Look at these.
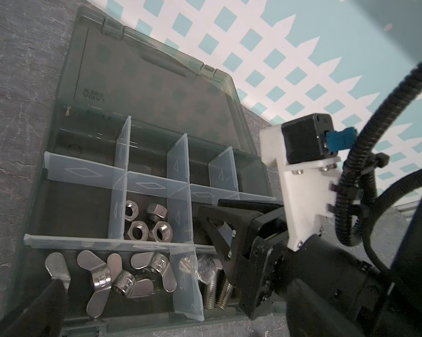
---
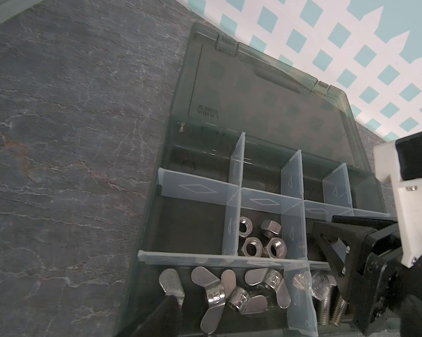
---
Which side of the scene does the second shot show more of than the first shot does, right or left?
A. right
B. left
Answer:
B
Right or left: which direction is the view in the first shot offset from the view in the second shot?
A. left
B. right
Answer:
B
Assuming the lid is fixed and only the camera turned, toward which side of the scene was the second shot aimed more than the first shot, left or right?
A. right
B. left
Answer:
B
